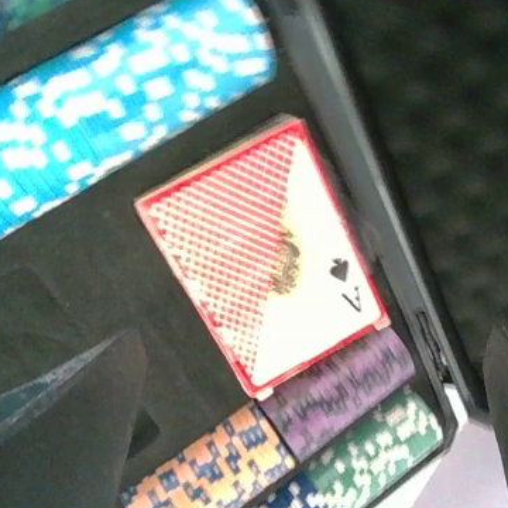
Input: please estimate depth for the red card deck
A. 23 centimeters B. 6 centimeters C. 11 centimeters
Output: A. 23 centimeters
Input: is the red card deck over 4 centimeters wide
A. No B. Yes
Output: B. Yes
